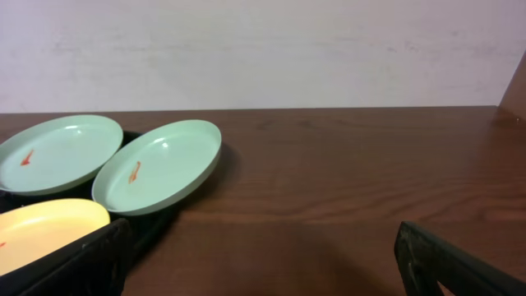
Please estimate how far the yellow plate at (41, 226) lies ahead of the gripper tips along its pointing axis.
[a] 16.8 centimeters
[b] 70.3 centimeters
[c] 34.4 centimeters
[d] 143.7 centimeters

a

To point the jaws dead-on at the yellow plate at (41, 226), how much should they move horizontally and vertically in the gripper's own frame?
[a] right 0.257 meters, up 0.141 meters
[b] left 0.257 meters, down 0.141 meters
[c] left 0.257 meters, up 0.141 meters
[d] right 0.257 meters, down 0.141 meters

b

